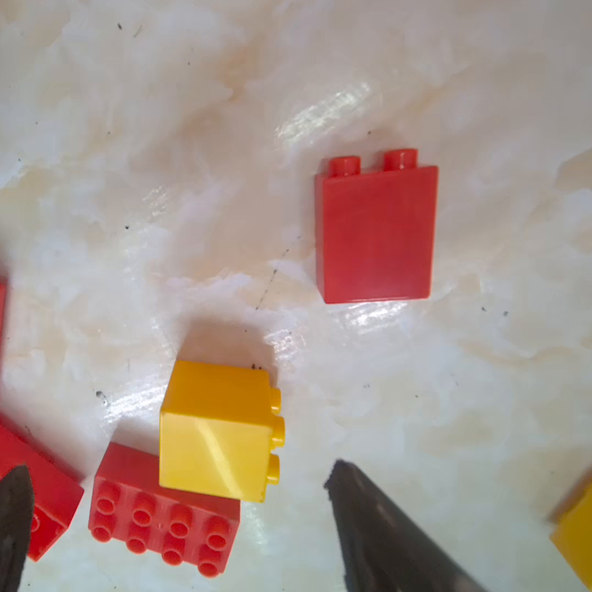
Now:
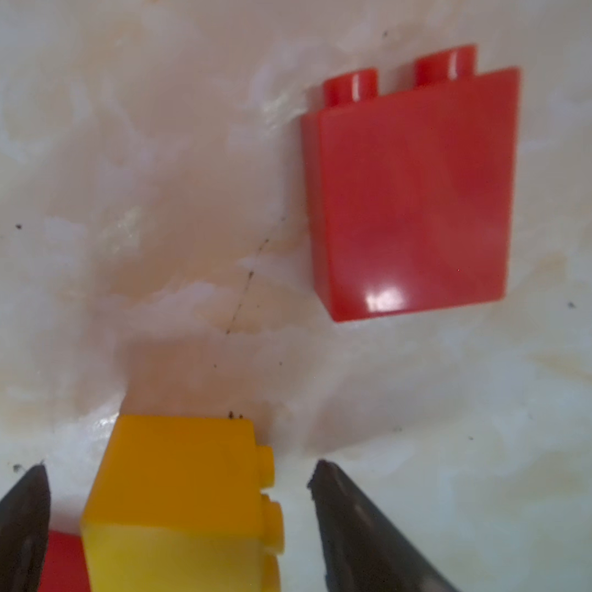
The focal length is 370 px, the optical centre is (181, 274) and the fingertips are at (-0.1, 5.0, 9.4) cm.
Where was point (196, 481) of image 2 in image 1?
[231, 398]
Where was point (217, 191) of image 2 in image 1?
[258, 216]
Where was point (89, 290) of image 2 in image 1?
[167, 272]
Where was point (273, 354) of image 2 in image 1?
[285, 325]
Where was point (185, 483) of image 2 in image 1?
[224, 398]
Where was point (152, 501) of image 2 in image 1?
[203, 404]
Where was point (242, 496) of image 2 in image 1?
[260, 408]
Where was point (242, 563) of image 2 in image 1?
[258, 446]
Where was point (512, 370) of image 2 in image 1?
[444, 350]
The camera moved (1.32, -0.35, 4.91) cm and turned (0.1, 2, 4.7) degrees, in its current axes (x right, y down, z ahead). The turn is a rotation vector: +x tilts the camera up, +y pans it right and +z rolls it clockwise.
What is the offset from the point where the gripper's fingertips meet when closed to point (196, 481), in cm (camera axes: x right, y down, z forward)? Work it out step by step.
Same point in image 1: (231, 398)
Lens distortion: small
Without the rotation = (231, 398) rotated by (-0.1, -2, -4.7) degrees = (228, 394)
Shift in y = 394 - 481 = -87 px
Pixels from centre = 394 - 274 = 120 px
Depth = (focal length * move down - pixels from centre * move ahead) / shift = (370 * (-0.35) - 120 * 4.91) / (-87) = (-129.5 - 589.2) / (-87) = -718.7 / (-87) = 8.3 cm
Right of the camera: about 0.3 cm
Down from the camera: about 4.3 cm
From the fingertips = (right, down, depth) - fingertips = (0.3, 4.3, 8.3) - (-0.1, 5.0, 9.4) = (0.4, -0.7, -1.1) cm
If I closed now, would that point be between the fingertips? maybe
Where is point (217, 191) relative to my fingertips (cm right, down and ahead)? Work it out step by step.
Same point in image 1: (258, 216)
Lens distortion: small
Without the rotation = (258, 216) rotated by (-0.1, -2, -4.7) degrees = (240, 211)
Shift in x = 240 - 217 = 23 px
Pixels from centre = 240 - 181 = 59 px
Depth = (focal length * move right - pixels from centre * move ahead) / shift = (370 * 1.32 - 59 * 4.91) / 23 = (488.4 - 289.69) / 23 = 198.71 / 23 = 8.6 cm
Right of the camera = (x - centre x) * depth / focal length = (217 - 181) * 8.6 / 370 = 0.8 cm
Down from the camera = (y - centre y) * depth / focal length = (191 - 274) * 8.6 / 370 = -1.9 cm
From the fingertips = (right, down, depth) - fingertips = (0.8, -1.9, 8.6) - (-0.1, 5.0, 9.4) = (0.9, -6.9, -0.8) cm
If I closed now, would that point be between the fingertips? no
